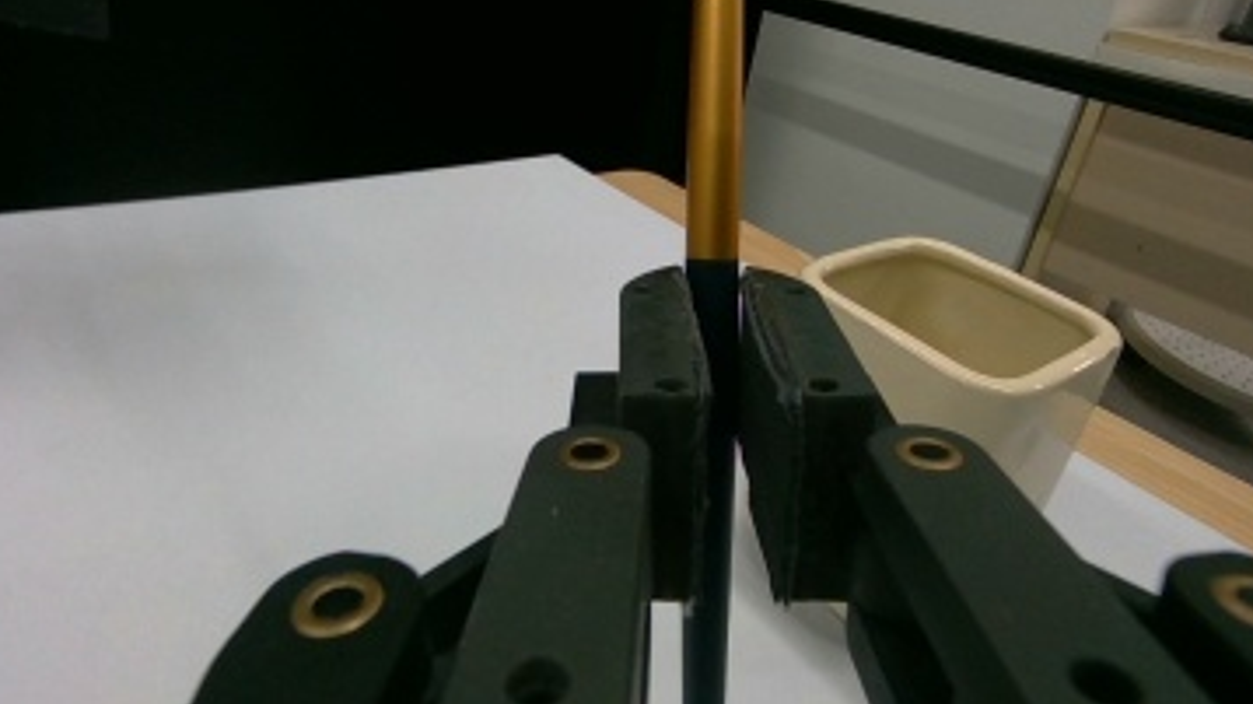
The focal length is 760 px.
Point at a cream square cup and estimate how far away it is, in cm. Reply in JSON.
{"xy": [985, 352], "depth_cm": 27.0}
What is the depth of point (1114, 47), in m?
1.186
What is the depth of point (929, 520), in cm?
6.1
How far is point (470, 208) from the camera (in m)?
0.525
